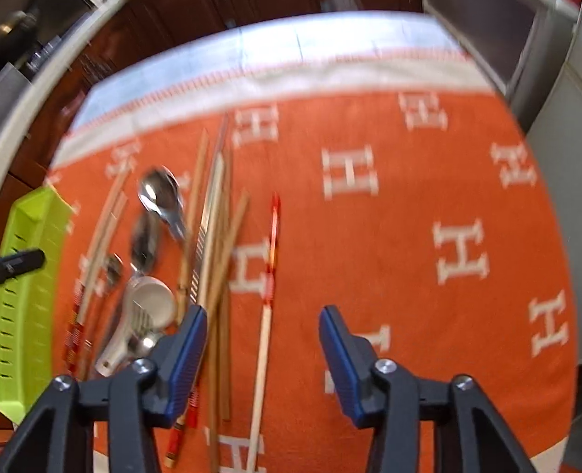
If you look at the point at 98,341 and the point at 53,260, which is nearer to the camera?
the point at 98,341

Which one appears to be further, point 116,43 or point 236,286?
point 116,43

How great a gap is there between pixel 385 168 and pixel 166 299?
210mm

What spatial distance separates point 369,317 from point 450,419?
12.9 cm

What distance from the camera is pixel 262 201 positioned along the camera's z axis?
0.24 metres

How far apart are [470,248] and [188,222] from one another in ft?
0.79

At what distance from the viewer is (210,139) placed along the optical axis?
27.6cm

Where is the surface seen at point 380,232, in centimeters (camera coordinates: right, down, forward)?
(6.9, -0.3, 20.9)

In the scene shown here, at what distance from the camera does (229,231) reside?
226mm

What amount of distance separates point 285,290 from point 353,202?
3.45 inches

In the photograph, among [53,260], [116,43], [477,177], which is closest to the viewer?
[477,177]

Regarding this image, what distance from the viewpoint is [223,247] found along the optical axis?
0.22m

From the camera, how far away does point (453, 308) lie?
178mm

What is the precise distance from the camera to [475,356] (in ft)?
0.53

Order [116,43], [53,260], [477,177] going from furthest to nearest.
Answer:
[116,43], [53,260], [477,177]

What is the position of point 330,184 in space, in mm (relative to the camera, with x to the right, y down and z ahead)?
(33, -43, 231)

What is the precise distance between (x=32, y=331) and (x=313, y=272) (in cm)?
30.3

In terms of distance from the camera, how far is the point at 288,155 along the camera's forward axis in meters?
0.25

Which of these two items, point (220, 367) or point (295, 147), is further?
point (295, 147)

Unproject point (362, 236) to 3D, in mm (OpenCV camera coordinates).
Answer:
(55, 0, 210)

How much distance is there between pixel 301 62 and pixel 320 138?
0.444 feet

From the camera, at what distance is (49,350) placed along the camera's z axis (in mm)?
211

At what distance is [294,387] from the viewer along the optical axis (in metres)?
0.18
